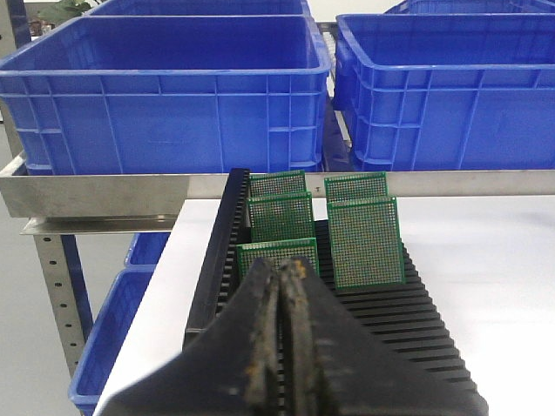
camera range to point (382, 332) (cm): 32.2
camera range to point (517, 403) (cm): 30.4
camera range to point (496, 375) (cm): 32.7
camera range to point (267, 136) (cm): 56.7
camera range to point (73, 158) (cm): 58.4
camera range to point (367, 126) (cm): 57.6
